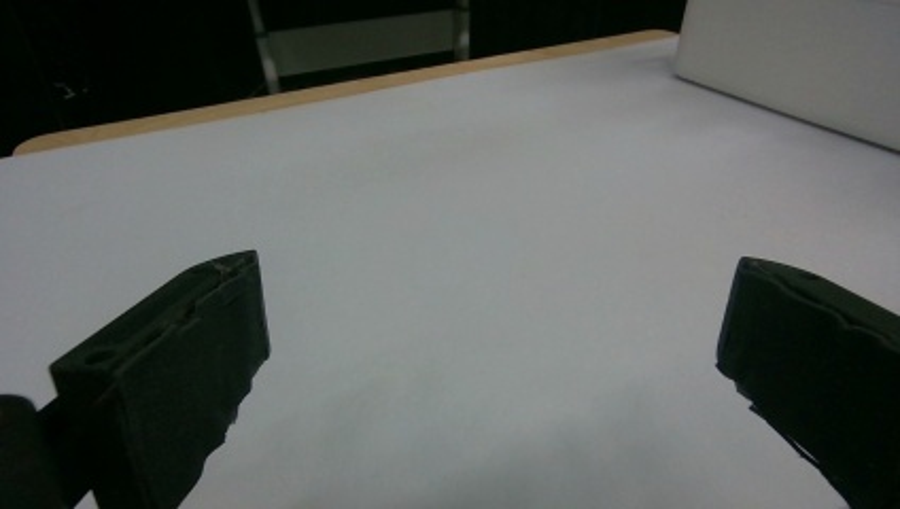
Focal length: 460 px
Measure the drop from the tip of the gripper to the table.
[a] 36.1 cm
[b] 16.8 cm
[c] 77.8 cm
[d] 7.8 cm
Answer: [d] 7.8 cm
